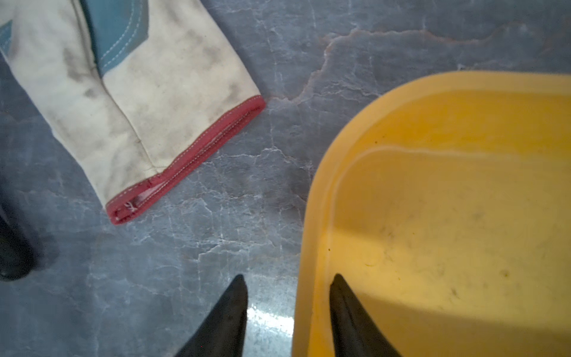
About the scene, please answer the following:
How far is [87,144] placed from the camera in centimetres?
12.7

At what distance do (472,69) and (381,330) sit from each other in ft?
0.485

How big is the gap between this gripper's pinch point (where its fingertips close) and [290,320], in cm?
5.4

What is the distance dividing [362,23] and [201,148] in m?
0.121

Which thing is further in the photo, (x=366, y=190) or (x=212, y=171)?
(x=212, y=171)

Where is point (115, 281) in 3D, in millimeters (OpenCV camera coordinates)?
(-123, 72, 144)

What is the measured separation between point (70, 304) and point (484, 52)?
12.56 inches

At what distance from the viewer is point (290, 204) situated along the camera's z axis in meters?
0.129

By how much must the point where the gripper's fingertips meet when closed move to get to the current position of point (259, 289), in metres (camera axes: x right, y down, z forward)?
(-0.018, 0.021, 0.038)

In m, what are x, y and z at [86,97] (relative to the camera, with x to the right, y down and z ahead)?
(-0.123, -0.044, 0.122)

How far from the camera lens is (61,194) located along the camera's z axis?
0.145 meters

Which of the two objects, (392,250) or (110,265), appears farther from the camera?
(110,265)

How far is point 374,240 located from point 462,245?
4.6 cm

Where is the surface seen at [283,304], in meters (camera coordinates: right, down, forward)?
(-0.002, 0.080, 0.132)

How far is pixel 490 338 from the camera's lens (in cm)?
10.3

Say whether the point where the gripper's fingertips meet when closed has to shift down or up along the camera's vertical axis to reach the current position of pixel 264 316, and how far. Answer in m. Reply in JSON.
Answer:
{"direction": "down", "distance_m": 0.038}

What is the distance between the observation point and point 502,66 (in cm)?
11.6

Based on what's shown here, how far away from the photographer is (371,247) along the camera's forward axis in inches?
4.31

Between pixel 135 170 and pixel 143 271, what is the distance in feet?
0.225

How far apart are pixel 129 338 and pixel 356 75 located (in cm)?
23.0

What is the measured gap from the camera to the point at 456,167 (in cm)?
10.8

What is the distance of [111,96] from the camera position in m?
0.122

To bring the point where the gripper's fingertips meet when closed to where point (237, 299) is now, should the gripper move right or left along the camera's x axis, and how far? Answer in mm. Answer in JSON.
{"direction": "left", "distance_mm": 20}

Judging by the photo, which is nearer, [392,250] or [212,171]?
[392,250]

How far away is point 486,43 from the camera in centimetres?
11.7
